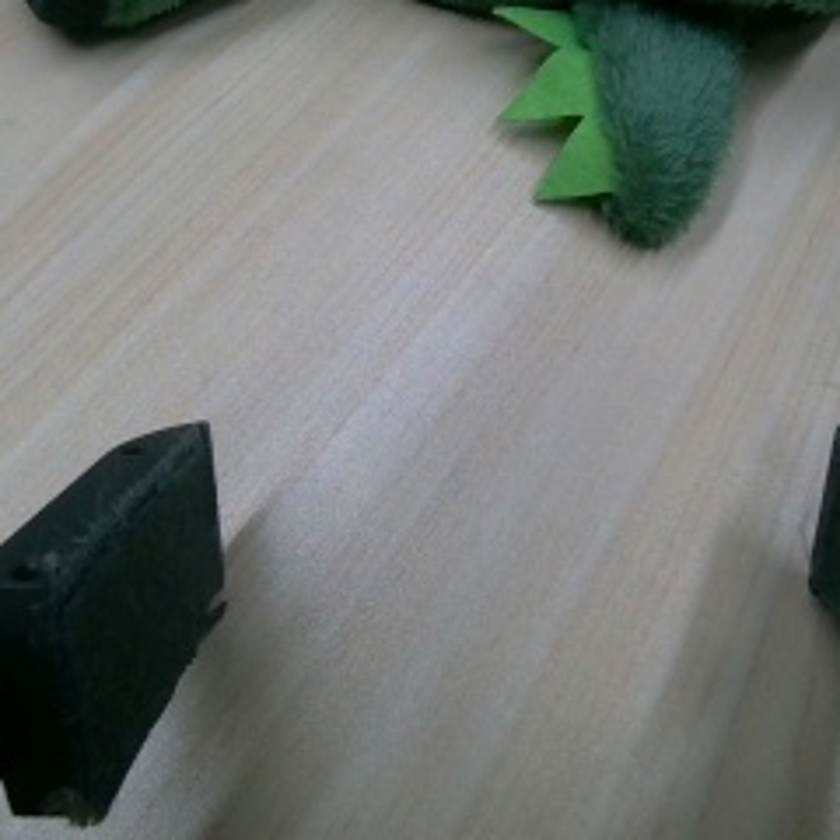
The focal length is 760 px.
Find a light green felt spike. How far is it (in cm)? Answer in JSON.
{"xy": [582, 169], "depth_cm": 13.0}
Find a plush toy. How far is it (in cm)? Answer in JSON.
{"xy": [638, 78], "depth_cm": 12.7}
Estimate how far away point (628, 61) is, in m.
0.13
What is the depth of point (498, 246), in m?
0.13
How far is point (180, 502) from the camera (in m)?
0.08
